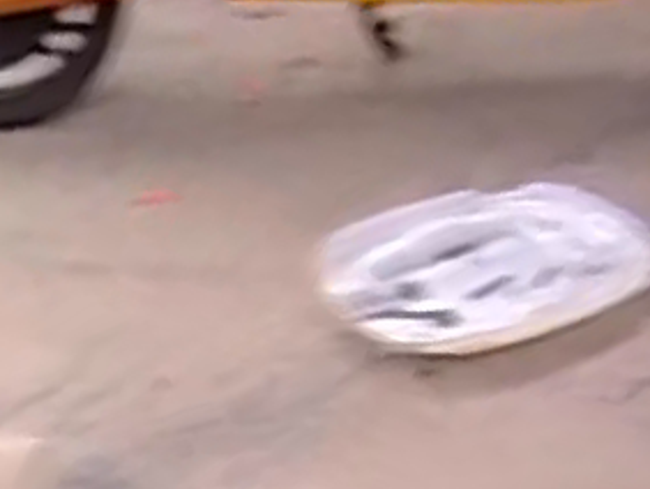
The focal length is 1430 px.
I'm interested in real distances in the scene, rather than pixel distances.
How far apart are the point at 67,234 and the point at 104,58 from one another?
0.34m

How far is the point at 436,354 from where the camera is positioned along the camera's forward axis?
4.559ft

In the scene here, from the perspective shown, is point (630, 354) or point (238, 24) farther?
point (238, 24)

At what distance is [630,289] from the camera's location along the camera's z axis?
4.663 feet

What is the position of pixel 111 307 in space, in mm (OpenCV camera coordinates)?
(-213, 64, 1476)

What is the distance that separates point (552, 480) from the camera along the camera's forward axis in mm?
1258

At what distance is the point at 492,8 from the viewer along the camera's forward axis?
1838mm

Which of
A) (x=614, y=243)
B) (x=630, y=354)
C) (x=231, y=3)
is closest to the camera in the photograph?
(x=630, y=354)

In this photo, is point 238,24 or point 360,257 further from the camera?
point 238,24

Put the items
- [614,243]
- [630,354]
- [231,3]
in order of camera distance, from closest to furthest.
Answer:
[630,354] < [614,243] < [231,3]

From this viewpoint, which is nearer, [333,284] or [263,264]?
[333,284]

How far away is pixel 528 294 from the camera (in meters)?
1.48

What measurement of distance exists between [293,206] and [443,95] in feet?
0.92

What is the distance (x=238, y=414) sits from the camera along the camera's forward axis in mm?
1345

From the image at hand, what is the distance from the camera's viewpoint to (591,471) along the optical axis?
127.4cm

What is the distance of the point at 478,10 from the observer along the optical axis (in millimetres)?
1851

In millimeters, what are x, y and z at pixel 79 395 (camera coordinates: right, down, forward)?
(-237, 147, 1423)

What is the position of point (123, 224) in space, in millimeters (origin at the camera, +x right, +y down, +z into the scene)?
(-226, -22, 1650)

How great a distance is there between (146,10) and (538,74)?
53.6 centimetres

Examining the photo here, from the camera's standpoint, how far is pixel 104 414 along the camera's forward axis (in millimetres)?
1414

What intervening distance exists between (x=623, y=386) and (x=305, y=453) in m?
0.32

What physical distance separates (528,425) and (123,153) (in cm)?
76.6

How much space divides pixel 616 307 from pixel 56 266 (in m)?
0.63
